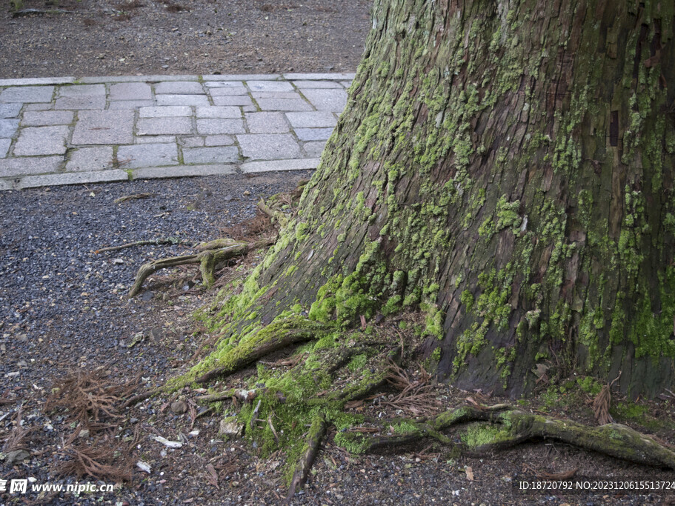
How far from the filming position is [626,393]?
6.54 feet

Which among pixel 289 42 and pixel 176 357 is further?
pixel 289 42

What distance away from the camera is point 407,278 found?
7.10 feet

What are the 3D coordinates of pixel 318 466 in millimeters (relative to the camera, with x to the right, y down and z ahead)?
(-59, 682, 1948)

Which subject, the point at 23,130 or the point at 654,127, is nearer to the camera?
the point at 654,127

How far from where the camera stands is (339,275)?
226 cm

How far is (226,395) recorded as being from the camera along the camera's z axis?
2.18m

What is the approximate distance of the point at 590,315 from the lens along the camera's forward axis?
1.97m

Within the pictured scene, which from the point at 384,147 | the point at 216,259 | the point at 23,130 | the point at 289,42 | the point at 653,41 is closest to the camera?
the point at 653,41

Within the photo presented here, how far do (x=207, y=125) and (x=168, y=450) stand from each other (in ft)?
14.5

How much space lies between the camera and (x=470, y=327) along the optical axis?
206 centimetres

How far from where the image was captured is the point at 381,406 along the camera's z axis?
2.07m

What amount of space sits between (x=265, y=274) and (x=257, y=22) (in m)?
8.22

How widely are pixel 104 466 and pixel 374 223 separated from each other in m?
1.23

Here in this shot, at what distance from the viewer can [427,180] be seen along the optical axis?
81.8 inches

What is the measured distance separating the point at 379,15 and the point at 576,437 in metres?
1.61

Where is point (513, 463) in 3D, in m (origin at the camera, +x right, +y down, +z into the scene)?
(0.55, 0.66, 1.92)

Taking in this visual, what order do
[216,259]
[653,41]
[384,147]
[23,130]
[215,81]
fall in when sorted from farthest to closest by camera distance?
[215,81] > [23,130] > [216,259] > [384,147] > [653,41]

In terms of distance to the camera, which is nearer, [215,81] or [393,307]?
[393,307]

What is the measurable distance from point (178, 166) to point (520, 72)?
3.79 m

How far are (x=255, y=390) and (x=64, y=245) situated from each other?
2.28 m

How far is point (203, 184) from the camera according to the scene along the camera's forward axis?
4877 millimetres

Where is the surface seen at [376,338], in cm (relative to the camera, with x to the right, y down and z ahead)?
(14, 30, 216)
